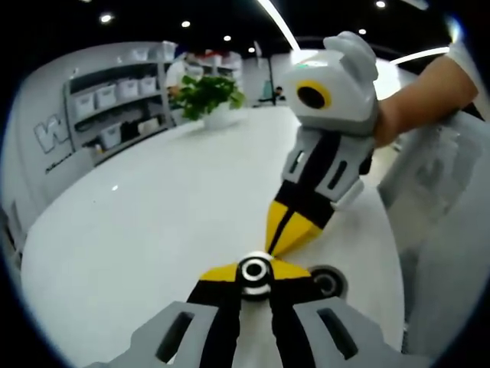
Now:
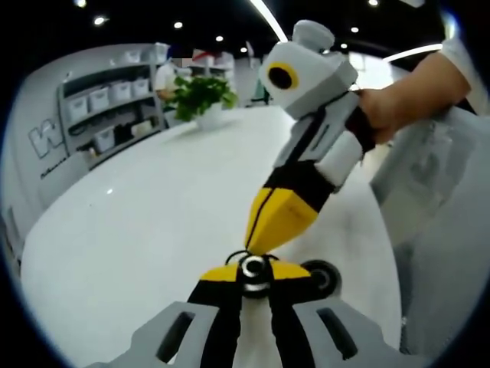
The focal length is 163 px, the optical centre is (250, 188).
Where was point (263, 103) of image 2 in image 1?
[271, 103]
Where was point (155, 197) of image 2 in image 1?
[161, 196]
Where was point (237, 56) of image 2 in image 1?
[245, 56]
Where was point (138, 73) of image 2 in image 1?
[146, 71]
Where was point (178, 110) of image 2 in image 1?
[186, 109]
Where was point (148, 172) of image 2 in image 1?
[154, 170]
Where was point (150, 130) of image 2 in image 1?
[157, 128]
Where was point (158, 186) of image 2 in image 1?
[164, 185]
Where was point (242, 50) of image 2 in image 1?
[250, 50]
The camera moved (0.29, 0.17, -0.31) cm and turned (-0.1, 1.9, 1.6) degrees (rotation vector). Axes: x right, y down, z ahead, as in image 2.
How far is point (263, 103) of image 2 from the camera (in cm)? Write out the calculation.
Same point in image 1: (271, 103)
Lens distortion: too large to triangulate
Depth ~ 187.4 cm
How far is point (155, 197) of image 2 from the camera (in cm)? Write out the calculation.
Same point in image 1: (161, 196)
Lens distortion: too large to triangulate
Depth ~ 26.5 cm
